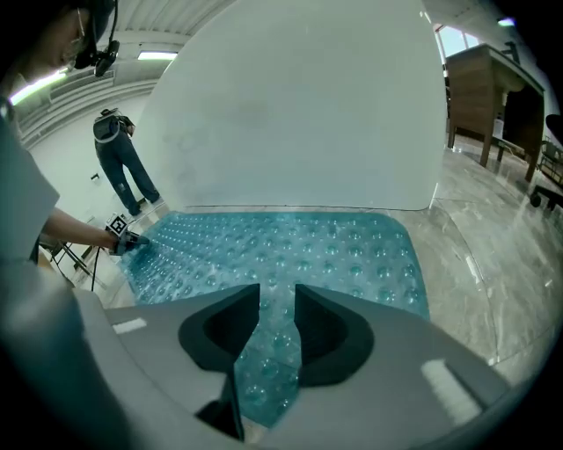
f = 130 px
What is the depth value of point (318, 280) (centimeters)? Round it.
Estimated at 20cm.
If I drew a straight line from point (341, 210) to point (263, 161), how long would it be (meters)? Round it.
Roughly 0.24m in a straight line.
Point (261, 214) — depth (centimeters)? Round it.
40cm from the camera.
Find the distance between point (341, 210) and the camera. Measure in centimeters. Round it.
It's 33cm away.
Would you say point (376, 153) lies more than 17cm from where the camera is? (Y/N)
Y
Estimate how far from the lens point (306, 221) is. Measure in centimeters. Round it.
32cm.
